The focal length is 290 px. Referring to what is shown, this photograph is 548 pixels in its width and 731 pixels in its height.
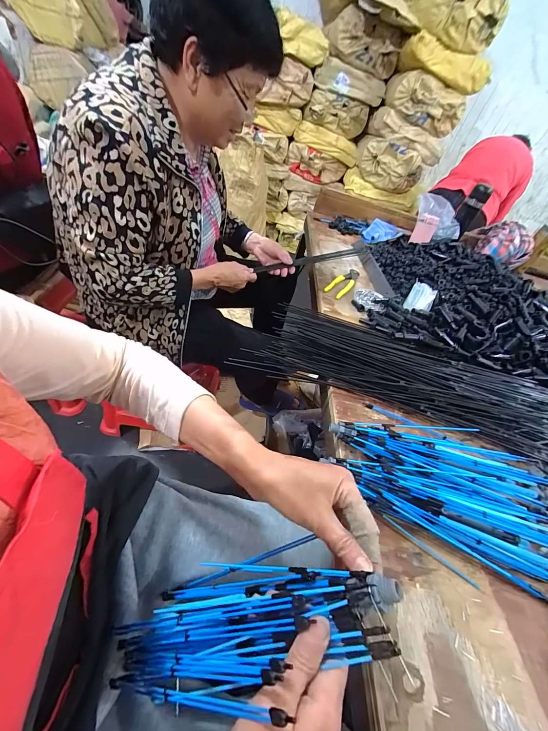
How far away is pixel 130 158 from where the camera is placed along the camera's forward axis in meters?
0.492

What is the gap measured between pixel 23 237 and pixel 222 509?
0.812 meters

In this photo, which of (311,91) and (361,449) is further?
(311,91)

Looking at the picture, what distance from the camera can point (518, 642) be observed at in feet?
1.064

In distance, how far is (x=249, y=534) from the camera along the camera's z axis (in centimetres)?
40.0

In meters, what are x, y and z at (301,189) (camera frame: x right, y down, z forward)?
(0.184, -1.198, 2.004)

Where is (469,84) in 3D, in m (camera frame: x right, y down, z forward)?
(0.941, -1.349, 1.414)

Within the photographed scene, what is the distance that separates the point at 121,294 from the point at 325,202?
0.793 metres

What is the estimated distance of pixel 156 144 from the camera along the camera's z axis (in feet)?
1.700

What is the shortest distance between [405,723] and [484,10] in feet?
7.586

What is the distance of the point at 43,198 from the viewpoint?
2.408 feet

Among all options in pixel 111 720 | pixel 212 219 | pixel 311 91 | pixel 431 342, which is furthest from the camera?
pixel 311 91

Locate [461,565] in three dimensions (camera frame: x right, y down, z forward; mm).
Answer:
(234, 249, 365)

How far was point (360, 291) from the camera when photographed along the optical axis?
0.753 meters

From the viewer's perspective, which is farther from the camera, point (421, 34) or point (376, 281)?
point (421, 34)

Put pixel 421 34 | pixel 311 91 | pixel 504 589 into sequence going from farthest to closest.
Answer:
pixel 311 91
pixel 421 34
pixel 504 589

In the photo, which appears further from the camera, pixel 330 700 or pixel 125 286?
pixel 125 286

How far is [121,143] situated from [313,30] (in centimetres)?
182.9

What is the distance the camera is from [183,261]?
67.2 centimetres

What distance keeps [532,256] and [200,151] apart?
1.129 metres

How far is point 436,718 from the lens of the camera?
0.269 meters

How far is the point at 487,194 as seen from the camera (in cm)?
95.2

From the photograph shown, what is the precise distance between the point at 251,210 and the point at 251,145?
0.338 meters
